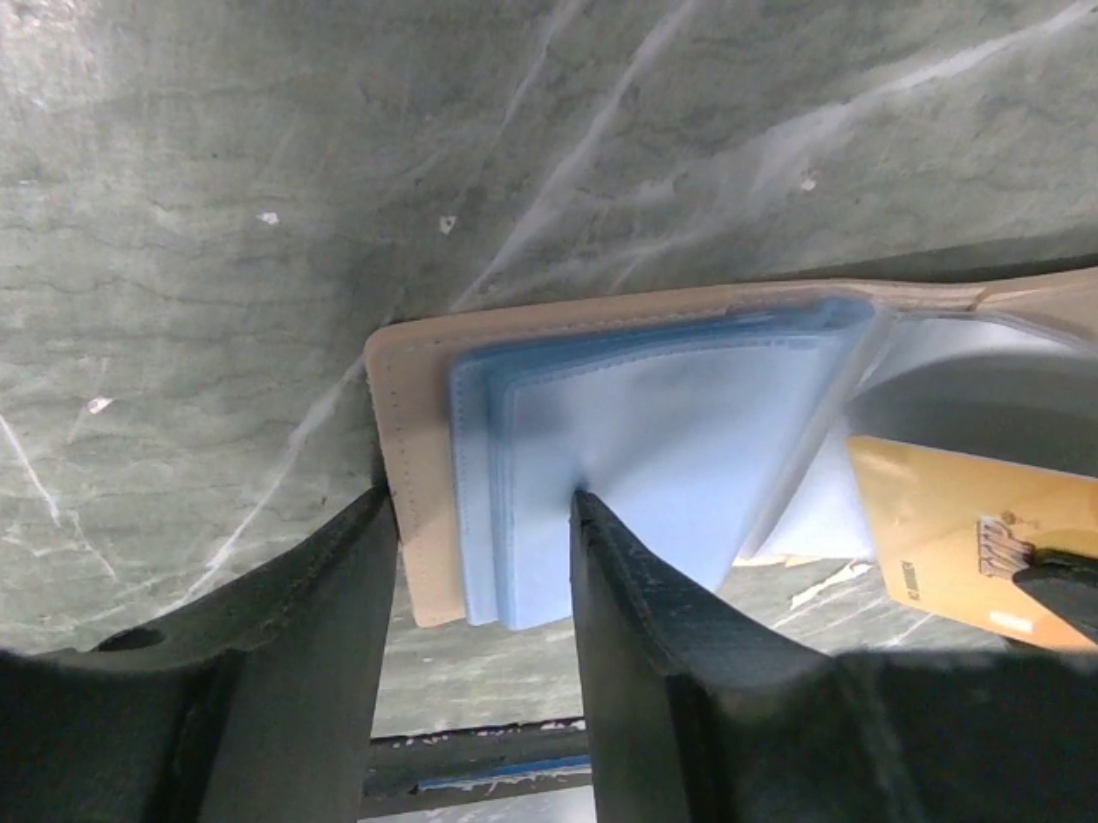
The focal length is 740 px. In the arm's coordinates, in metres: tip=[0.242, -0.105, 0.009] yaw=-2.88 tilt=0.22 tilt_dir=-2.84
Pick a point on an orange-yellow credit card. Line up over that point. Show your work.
Orange-yellow credit card: at (966, 510)
Going straight down, the gripper lands at: (482, 502)
Offset right in the picture ≈ 0.095 m
Offset up in the picture ≈ 0.000 m
Picture right, in the arm's axes = (cos(yaw), sin(yaw)) = (cos(-2.88), sin(-2.88)) = (-0.966, -0.259)
Picture up, in the arm's axes = (-sin(yaw), cos(yaw)) = (0.259, -0.966)
Move = offset right × picture right + offset up × picture up = 0.095 × (-0.966, -0.259) + 0.000 × (0.259, -0.966) = (-0.092, -0.025) m
Target = tip + move = (0.242, -0.105) + (-0.092, -0.025) = (0.150, -0.130) m
Length of the move = √((-0.092)² + (-0.025)²) = 0.095 m
Lined up before the move (within 0.02 m)? 0.095 ≥ 0.02, so no
